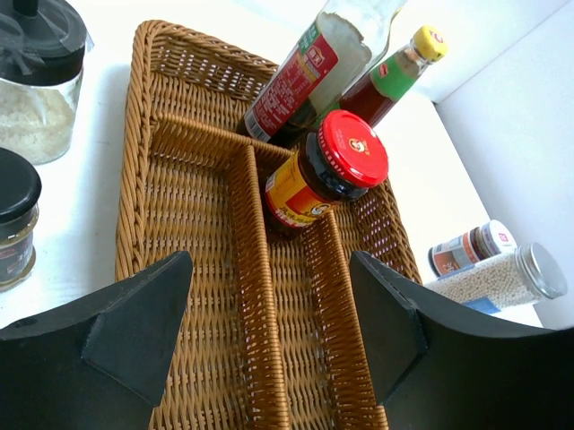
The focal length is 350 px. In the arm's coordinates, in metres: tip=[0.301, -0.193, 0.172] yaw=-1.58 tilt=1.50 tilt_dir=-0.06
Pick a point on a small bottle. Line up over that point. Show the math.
Small bottle: pixel (523, 277)
Spot straight below the gripper: (161, 339)
Error right in the picture ≈ 0.308 m
Error up in the picture ≈ 0.076 m
Picture right, in the arm's axes = (cos(yaw), sin(yaw)) = (cos(-1.58), sin(-1.58)) = (-0.009, -1.000)
Picture up, in the arm's axes = (-sin(yaw), cos(yaw)) = (1.000, -0.009)
Move = error right × picture right + error up × picture up = 0.308 × (-0.009, -1.000) + 0.076 × (1.000, -0.009) = (0.073, -0.309) m
Goal = tip + move = (0.301, -0.193) + (0.073, -0.309) = (0.374, -0.502) m
Length of the move = √(0.073² + (-0.309)²) = 0.318 m
Already lined up (within 0.02 m)? 0.318 ≥ 0.02, so no
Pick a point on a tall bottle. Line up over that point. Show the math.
Tall bottle: pixel (345, 39)
Spot straight below the gripper: (161, 339)
Error right in the picture ≈ 0.055 m
Error up in the picture ≈ 0.202 m
Picture right, in the arm's axes = (cos(yaw), sin(yaw)) = (cos(-1.58), sin(-1.58)) = (-0.009, -1.000)
Picture up, in the arm's axes = (-sin(yaw), cos(yaw)) = (1.000, -0.009)
Move = error right × picture right + error up × picture up = 0.055 × (-0.009, -1.000) + 0.202 × (1.000, -0.009) = (0.202, -0.057) m
Goal = tip + move = (0.301, -0.193) + (0.202, -0.057) = (0.503, -0.250) m
Length of the move = √(0.202² + (-0.057)²) = 0.210 m
Already lined up (within 0.02 m)? 0.210 ≥ 0.02, so no
